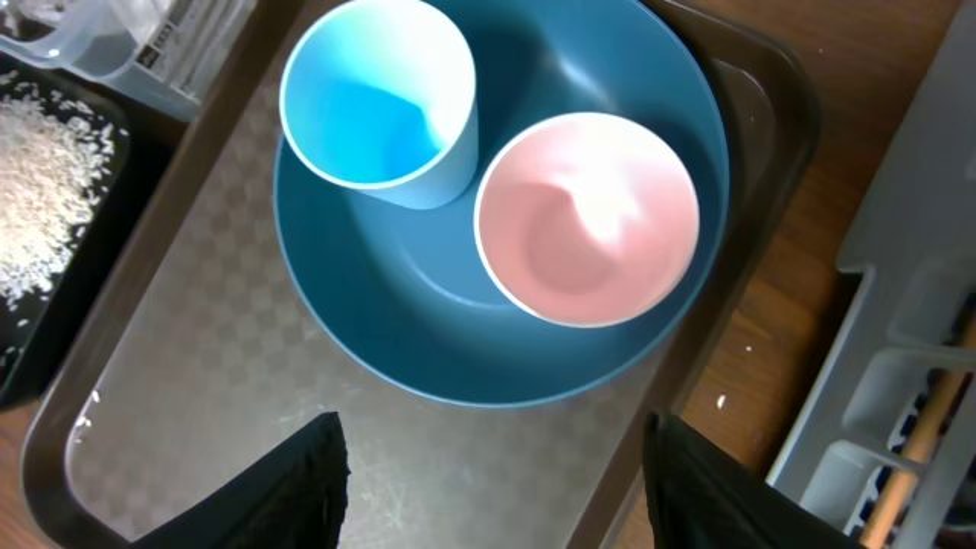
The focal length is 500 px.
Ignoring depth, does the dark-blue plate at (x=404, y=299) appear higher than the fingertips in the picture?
yes

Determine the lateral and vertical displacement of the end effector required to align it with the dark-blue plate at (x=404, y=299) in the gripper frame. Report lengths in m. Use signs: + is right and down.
-0.043, 0.051

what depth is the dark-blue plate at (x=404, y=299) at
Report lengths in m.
0.262

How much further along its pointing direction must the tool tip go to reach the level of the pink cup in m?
0.117

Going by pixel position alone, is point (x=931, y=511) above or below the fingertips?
below

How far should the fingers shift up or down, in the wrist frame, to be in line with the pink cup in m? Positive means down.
-0.015

